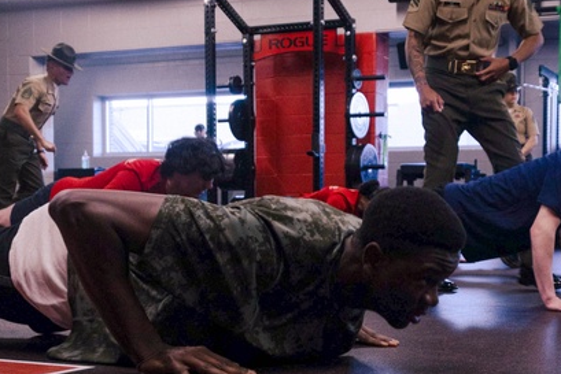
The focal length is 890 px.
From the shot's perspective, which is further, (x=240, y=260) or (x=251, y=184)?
(x=251, y=184)

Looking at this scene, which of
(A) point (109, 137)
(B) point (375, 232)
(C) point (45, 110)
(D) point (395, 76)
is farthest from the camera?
(A) point (109, 137)

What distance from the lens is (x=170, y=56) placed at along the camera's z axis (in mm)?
12743

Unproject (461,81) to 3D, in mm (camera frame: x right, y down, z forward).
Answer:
(809, -473, 3976)

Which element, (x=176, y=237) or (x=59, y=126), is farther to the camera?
(x=59, y=126)

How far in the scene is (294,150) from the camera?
7976mm

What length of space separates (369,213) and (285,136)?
6.17 metres

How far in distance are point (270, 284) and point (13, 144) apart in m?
4.88

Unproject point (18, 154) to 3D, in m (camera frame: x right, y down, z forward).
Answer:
(-1.77, -0.20, 6.57)

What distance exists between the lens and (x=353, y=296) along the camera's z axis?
80.5 inches

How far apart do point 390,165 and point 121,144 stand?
4249 mm

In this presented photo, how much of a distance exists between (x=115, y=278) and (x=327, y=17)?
859 cm

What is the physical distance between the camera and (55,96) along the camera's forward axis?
6631 millimetres

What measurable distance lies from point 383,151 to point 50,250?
24.8 ft

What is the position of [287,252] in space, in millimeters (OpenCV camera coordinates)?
(17, 147, 1999)

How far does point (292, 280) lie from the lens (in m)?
2.03

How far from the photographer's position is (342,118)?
8052 mm

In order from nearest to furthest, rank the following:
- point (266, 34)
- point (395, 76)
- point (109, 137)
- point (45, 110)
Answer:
point (45, 110), point (266, 34), point (395, 76), point (109, 137)

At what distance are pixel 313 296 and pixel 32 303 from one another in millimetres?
684

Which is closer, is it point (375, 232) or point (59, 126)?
point (375, 232)

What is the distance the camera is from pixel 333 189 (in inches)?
202

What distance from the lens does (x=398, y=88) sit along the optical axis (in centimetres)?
1218

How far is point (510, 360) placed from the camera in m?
2.22
